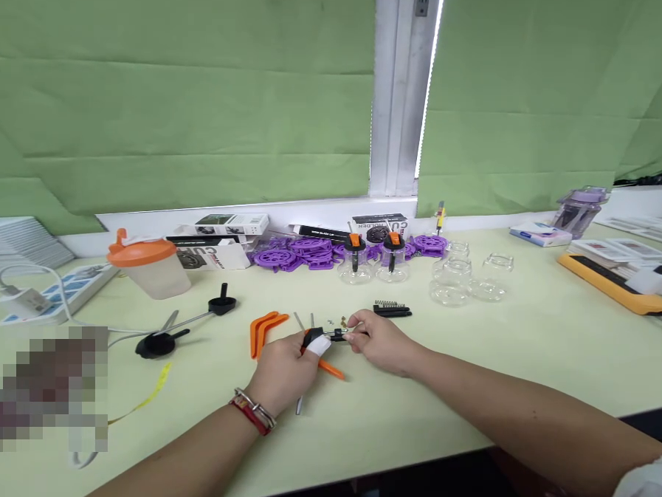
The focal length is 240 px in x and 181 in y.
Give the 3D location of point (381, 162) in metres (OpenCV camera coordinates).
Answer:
(0.149, -0.329, 0.659)

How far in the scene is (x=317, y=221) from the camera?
67.6 centimetres

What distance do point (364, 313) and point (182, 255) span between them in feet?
1.47

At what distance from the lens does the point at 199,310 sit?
47.4 centimetres

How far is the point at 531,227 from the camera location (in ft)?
2.14

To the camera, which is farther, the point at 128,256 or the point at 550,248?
the point at 550,248

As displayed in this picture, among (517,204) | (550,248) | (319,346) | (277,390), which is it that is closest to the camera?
(277,390)

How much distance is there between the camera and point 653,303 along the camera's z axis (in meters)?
0.35

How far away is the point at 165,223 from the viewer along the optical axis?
614 millimetres

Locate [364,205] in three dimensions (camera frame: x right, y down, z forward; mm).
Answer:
(97, -162, 660)

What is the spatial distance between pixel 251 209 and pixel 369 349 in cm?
54.0

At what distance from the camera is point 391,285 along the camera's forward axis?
49.8 cm

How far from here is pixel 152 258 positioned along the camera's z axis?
473mm

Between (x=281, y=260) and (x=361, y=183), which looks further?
(x=361, y=183)

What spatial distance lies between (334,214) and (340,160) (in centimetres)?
18.5

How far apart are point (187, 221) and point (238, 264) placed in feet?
0.57

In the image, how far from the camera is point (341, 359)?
0.34 meters

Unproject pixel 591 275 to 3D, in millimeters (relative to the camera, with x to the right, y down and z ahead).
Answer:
(558, 79, 435)

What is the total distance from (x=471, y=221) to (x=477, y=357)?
547 millimetres

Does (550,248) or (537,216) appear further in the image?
(537,216)

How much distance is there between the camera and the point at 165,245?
480 mm

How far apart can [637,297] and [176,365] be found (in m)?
0.77

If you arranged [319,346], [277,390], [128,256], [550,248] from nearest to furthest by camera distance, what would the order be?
[277,390], [319,346], [128,256], [550,248]
